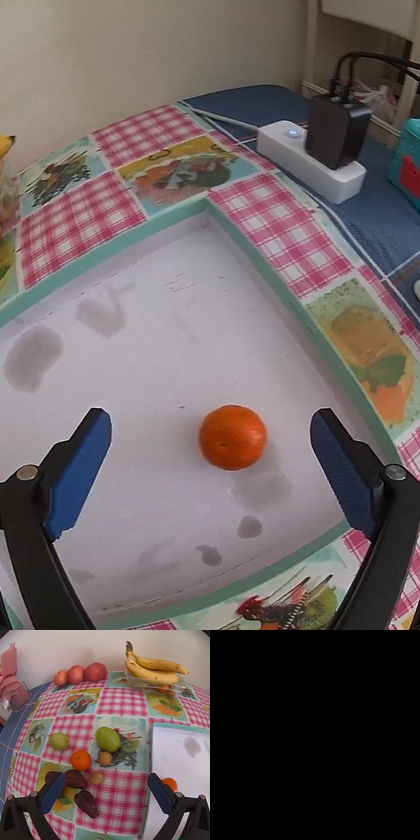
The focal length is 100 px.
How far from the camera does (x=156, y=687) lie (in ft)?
0.707

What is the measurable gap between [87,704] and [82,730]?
8.0cm

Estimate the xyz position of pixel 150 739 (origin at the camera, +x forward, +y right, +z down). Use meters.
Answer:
(0.188, 0.092, 0.007)

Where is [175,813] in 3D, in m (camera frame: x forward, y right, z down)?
(0.038, 0.049, 0.051)

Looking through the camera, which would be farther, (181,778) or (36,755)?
(36,755)

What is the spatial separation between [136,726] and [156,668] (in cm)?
19.7

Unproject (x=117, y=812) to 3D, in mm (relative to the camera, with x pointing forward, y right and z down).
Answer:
(132, 21, 133)

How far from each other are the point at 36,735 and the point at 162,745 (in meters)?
0.329

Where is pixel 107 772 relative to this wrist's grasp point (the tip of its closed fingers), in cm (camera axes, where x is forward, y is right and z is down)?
(4.4, 0.3, 2.2)

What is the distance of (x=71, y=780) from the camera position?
5.79 inches

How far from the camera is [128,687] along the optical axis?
0.919 feet

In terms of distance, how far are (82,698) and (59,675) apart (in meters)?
0.181

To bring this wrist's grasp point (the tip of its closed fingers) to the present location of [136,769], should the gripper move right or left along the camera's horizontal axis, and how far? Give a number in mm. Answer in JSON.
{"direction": "right", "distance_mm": 56}

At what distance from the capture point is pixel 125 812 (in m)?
0.130

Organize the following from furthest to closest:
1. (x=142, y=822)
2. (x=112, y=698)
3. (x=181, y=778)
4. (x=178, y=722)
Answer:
1. (x=112, y=698)
2. (x=178, y=722)
3. (x=181, y=778)
4. (x=142, y=822)

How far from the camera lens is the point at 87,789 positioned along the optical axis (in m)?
0.160

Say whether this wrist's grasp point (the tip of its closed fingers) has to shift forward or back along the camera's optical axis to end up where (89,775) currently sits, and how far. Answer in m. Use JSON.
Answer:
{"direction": "forward", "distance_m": 0.031}

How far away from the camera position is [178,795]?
2.14 inches

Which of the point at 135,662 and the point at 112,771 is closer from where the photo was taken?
the point at 112,771

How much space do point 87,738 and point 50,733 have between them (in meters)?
0.111

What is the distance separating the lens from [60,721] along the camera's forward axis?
249mm

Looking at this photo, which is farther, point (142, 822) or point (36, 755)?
point (36, 755)

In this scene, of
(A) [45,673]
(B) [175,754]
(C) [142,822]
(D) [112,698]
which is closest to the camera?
(C) [142,822]

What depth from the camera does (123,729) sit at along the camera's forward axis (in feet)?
0.682

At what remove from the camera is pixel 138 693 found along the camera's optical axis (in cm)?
25.7

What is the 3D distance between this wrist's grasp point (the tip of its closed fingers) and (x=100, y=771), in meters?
0.052

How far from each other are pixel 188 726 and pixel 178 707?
8.9cm
